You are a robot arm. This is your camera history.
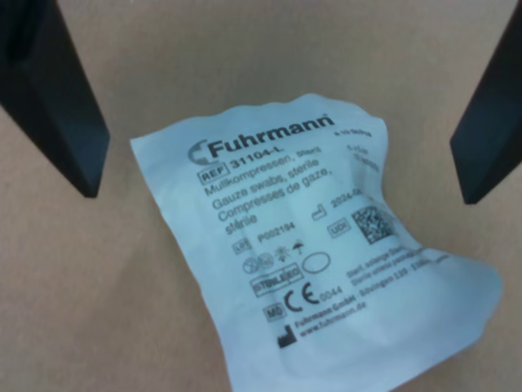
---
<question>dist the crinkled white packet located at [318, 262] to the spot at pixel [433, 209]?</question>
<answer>6.2 cm.</answer>
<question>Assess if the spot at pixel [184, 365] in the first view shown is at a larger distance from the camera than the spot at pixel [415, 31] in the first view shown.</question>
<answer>No.</answer>
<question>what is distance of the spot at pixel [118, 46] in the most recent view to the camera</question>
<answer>17.7 cm.</answer>
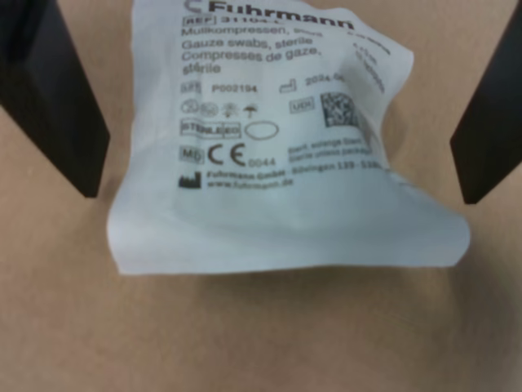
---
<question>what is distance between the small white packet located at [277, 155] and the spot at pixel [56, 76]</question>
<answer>4.4 cm.</answer>
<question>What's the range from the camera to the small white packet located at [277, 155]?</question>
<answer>10.2 cm.</answer>
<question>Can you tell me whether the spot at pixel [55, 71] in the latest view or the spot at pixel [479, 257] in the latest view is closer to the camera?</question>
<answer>The spot at pixel [55, 71] in the latest view.</answer>
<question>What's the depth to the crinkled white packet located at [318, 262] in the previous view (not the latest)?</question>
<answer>11.8 cm.</answer>
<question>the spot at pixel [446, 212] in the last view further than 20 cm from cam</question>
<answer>No.</answer>
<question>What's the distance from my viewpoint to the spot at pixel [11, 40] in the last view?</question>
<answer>8.0 cm.</answer>
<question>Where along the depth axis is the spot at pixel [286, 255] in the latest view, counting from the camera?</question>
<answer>9.2 cm.</answer>
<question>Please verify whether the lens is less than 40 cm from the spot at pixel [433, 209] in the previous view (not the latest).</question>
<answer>Yes.</answer>
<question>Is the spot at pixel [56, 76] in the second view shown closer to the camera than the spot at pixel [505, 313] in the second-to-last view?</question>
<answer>Yes.</answer>
